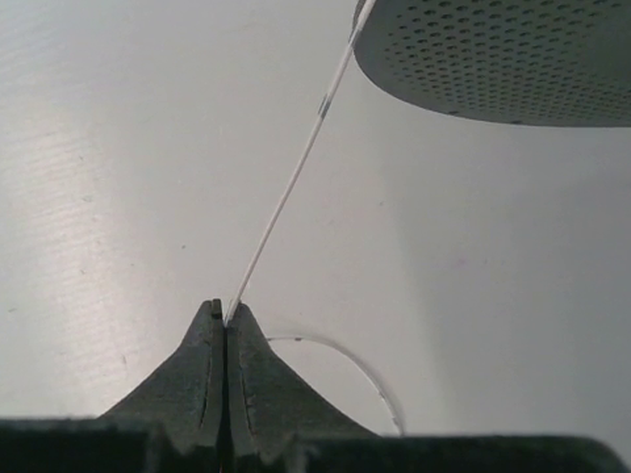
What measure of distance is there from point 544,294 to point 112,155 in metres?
0.21

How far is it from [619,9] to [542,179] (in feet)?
0.48

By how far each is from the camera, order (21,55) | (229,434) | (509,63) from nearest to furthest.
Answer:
(229,434) → (509,63) → (21,55)

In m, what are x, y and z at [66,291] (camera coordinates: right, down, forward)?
(-0.124, 0.027, 0.268)

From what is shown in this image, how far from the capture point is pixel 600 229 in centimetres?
27.4

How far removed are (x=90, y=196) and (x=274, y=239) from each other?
0.306 ft

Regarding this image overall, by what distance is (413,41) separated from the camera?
0.465 ft

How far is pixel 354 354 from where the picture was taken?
0.27m

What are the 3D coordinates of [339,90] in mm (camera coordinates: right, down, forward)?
(10, -68, 269)

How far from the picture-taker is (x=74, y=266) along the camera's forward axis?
0.27 meters

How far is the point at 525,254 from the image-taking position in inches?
10.76

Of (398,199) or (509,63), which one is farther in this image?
(398,199)

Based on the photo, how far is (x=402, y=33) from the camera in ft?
0.45

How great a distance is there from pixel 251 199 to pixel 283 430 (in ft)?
0.67

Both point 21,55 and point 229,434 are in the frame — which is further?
point 21,55

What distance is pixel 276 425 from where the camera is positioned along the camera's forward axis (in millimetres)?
73

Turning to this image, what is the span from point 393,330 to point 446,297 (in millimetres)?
28

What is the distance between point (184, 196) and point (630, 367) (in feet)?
0.72

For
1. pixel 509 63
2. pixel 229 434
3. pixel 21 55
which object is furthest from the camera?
pixel 21 55

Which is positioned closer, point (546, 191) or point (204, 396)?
point (204, 396)

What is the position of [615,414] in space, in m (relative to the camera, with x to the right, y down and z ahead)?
(0.135, 0.081, 0.277)

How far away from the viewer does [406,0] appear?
0.12 meters

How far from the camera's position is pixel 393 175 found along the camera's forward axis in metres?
0.27
